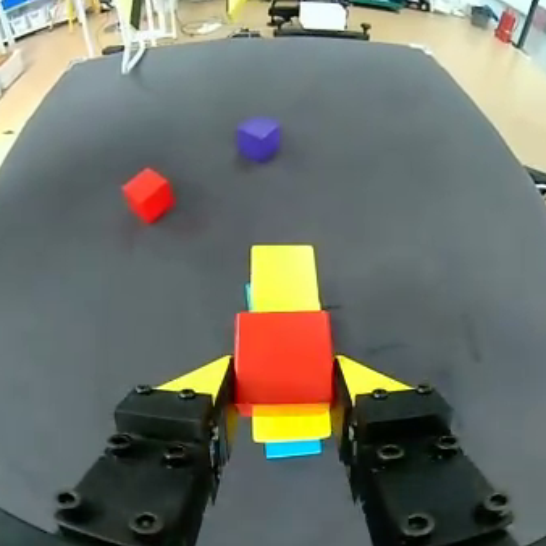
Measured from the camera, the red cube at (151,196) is 10 in away.
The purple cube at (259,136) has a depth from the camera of 12 in.
